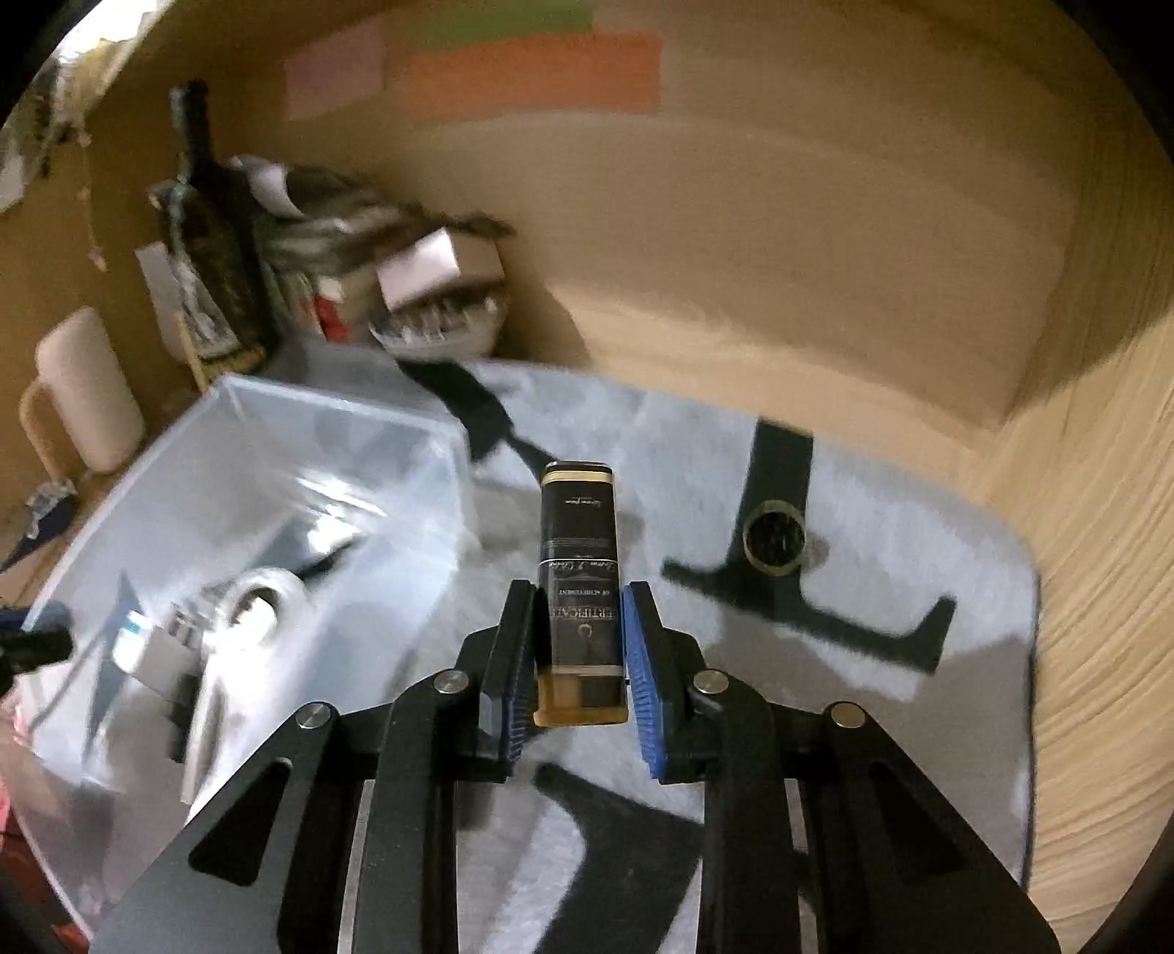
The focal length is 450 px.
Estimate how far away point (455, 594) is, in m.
0.201
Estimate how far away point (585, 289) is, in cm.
33.2
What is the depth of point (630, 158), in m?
0.250
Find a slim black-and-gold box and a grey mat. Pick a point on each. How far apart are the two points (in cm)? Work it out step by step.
Slim black-and-gold box: at (580, 572), depth ≈ 12.0 cm
Grey mat: at (918, 587), depth ≈ 19.5 cm
Offset in the image plane ≈ 19.4 cm
Depth offset = 19.5 − 12.0 = 7.5 cm
Distance = √(offset in the image plane² + depth offset²) = √(19.4² + 7.5²) = 20.8 cm
